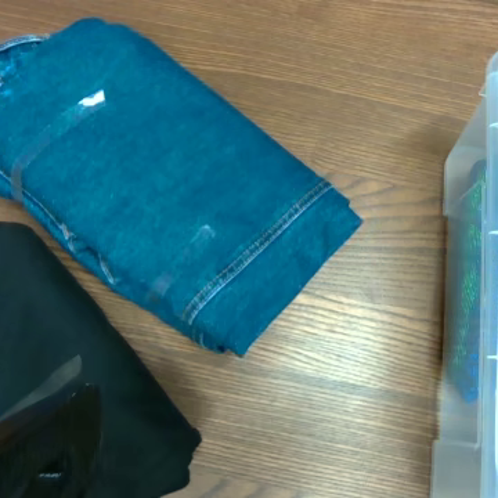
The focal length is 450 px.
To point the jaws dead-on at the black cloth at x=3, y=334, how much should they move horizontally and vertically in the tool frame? Move 9.0 inches left and 4.9 inches down.
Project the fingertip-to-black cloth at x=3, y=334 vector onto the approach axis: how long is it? Approximately 7.6 inches.
